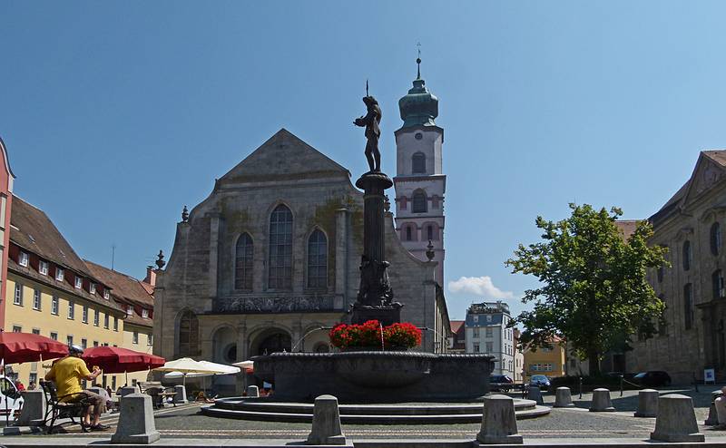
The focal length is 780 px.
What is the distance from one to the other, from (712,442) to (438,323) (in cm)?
3849

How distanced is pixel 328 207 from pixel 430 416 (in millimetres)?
30810

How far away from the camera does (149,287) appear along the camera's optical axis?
68688 millimetres

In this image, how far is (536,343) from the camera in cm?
3928

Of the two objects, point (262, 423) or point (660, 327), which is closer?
point (262, 423)

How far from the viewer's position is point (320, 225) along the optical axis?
44.9m

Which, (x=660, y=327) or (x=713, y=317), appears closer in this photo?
(x=713, y=317)

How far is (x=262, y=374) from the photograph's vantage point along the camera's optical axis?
1875 cm

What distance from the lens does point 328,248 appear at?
4466 cm

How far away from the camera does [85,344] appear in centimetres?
4519

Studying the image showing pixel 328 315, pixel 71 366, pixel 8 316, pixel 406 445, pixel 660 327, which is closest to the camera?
pixel 406 445

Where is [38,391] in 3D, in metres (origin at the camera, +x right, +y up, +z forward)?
(-6.26, -3.23, 15.02)

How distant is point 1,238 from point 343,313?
57.1 feet

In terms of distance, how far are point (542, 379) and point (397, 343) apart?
37.7 m

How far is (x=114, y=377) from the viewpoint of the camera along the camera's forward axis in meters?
48.2

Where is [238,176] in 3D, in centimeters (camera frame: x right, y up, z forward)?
(-753, 287, 4697)

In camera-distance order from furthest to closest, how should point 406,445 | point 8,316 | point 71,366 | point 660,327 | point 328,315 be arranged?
point 660,327
point 328,315
point 8,316
point 71,366
point 406,445

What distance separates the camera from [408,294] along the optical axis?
141 feet

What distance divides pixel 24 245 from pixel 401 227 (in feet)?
147

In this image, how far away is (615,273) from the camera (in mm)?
37875

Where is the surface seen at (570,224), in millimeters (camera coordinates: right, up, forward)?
(10754, -24, 40375)

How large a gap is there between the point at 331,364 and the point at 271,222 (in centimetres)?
2877

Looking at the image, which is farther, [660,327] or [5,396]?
[660,327]
